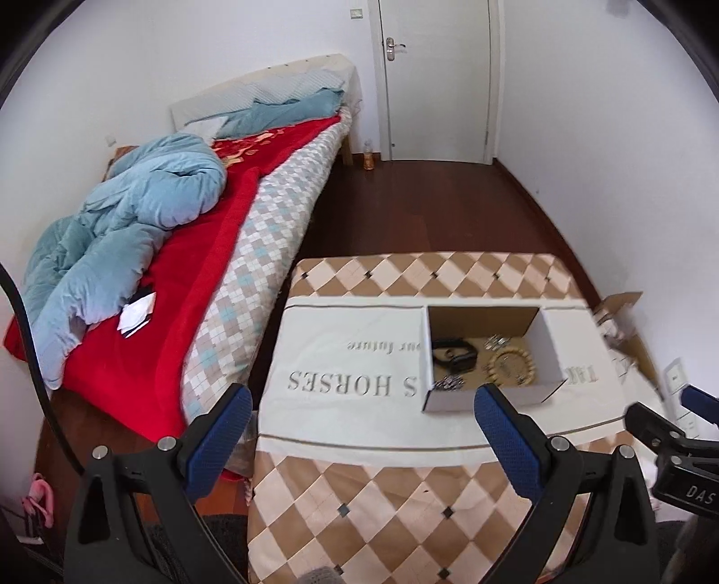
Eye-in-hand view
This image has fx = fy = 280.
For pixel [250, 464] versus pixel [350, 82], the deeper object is pixel [350, 82].
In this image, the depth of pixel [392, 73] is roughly 1.456 m.
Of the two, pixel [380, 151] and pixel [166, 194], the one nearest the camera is pixel [166, 194].
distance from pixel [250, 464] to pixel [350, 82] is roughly 2.138 m
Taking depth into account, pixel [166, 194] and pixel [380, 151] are 1.852 m apart.
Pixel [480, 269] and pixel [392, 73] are 1.863 m apart.
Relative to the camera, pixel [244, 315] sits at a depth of 0.465 m.
